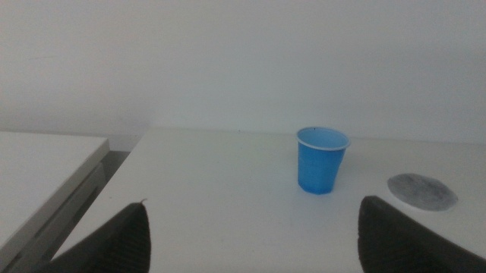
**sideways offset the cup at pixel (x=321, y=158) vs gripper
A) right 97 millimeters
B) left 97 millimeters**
A

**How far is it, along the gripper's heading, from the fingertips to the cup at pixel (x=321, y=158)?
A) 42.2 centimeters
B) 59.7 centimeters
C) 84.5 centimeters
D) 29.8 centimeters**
D

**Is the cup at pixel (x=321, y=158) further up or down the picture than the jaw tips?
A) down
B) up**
B

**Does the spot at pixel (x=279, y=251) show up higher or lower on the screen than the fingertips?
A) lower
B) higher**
A

